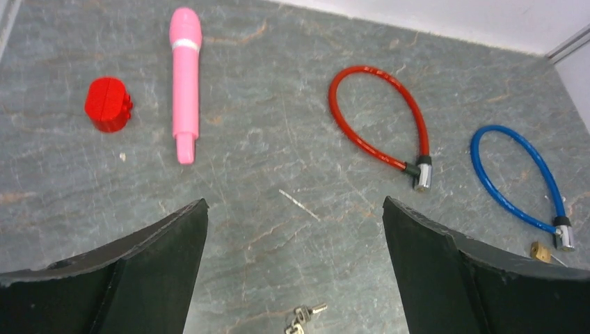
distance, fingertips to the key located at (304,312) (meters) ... 0.26
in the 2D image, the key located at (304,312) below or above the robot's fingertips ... below
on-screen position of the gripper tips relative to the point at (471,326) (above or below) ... above
